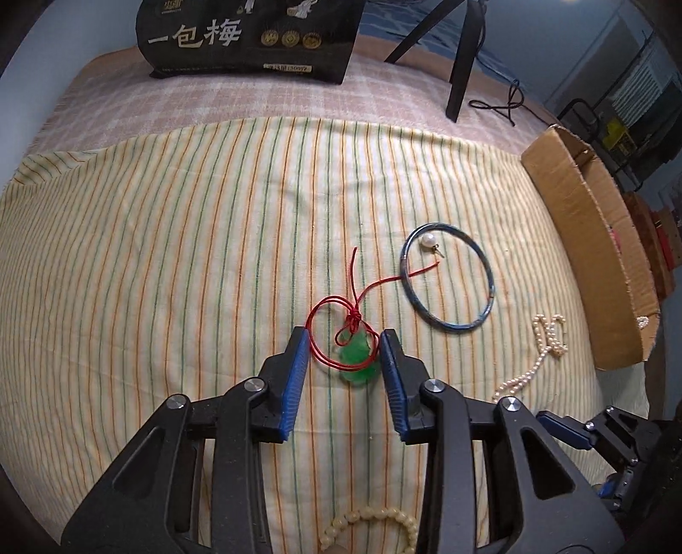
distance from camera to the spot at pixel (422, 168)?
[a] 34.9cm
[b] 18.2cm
b
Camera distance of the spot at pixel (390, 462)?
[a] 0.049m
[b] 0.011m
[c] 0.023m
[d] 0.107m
d
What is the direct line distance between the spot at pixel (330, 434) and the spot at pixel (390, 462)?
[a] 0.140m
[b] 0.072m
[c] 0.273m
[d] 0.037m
d
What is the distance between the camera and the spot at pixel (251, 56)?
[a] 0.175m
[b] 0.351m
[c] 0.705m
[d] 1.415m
a
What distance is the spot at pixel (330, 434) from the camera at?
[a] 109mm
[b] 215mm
a
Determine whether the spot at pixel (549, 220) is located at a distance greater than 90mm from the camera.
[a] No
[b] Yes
b
